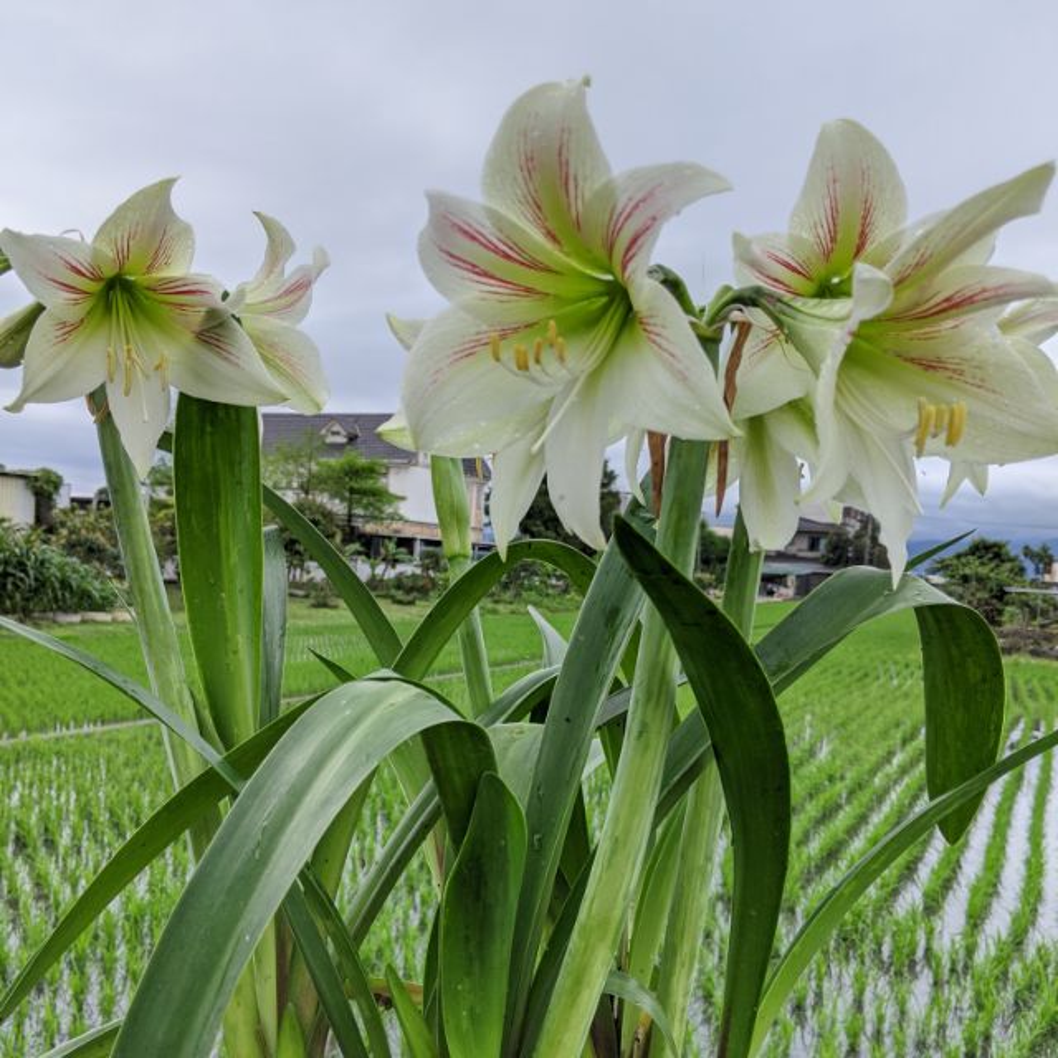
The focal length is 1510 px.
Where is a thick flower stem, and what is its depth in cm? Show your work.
Position in the image: (146, 589)
Endpoints: (100, 390), (189, 781)
Apparent size = √((189 - 100)² + (781 - 390)²) = 401 px
Real size ≈ 18.6 cm
Distance = focal length · real size / apparent size = 1510 · 18.6 / 401 = 70.0 cm
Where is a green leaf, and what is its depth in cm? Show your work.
Position in the image: (566, 754)
Endpoints: (511, 1042), (615, 551)
Apparent size = √((615 - 511)² + (1042 - 551)²) = 502 px
Real size ≈ 20.7 cm
Distance = focal length · real size / apparent size = 1510 · 20.7 / 502 = 62.3 cm
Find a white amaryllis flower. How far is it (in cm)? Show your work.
Position in the image: (554, 314)
Endpoints: (501, 549), (571, 83)
Apparent size = √((571 - 501)² + (549 - 83)²) = 471 px
Real size ≈ 17.8 cm
Distance = focal length · real size / apparent size = 1510 · 17.8 / 471 = 57.1 cm
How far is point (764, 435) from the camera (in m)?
0.62
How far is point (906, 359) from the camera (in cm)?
57.3
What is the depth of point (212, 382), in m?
0.69
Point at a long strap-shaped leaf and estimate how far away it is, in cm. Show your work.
Position in the image: (222, 556)
Endpoints: (209, 400), (235, 744)
Apparent size = √((235 - 209)² + (744 - 400)²) = 345 px
Real size ≈ 16.1 cm
Distance = focal length · real size / apparent size = 1510 · 16.1 / 345 = 70.5 cm
